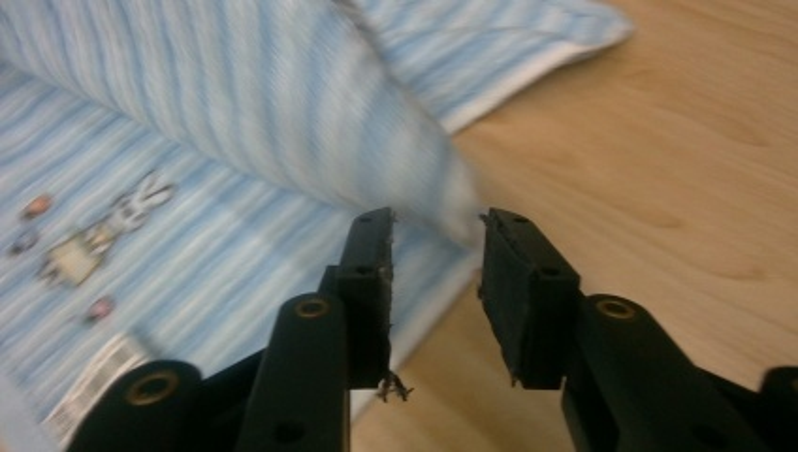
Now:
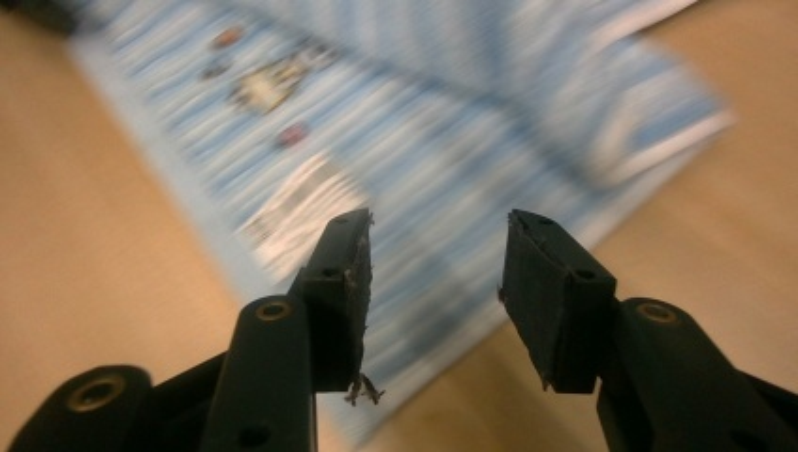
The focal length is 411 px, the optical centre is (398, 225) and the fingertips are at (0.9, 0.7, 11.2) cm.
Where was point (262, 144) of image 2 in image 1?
[72, 321]
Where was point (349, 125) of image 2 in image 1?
[153, 294]
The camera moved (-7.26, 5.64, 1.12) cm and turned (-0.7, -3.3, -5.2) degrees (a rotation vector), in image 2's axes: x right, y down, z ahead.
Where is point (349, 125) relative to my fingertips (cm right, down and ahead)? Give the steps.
Same point in image 1: (153, 294)
Lens distortion: small
Corrected for the turn = (153, 294) rotated by (0.7, 3.3, 5.2) degrees = (180, 266)
Shift in x = 180 - 349 = -169 px
Pixels from centre = 180 - 398 = -218 px
Depth = (focal length · move right - pixels from centre · move ahead) / shift = (411 · (-7.26) - (-218) · 1.12) / (-169) = (-2983.86 - (-244.16)) / (-169) = -2739.7 / (-169) = 16.2 cm
Right of the camera = (x - centre x) · depth / focal length = (349 - 398) · 16.2 / 411 = -1.9 cm
Down from the camera = (y - centre y) · depth / focal length = (125 - 225) · 16.2 / 411 = -3.9 cm
Offset = (right, down, depth) - fingertips = (-1.9, -3.9, 16.2) - (0.9, 0.7, 11.2) = (-2.8, -4.6, 5.0) cm
Between the fingers? no
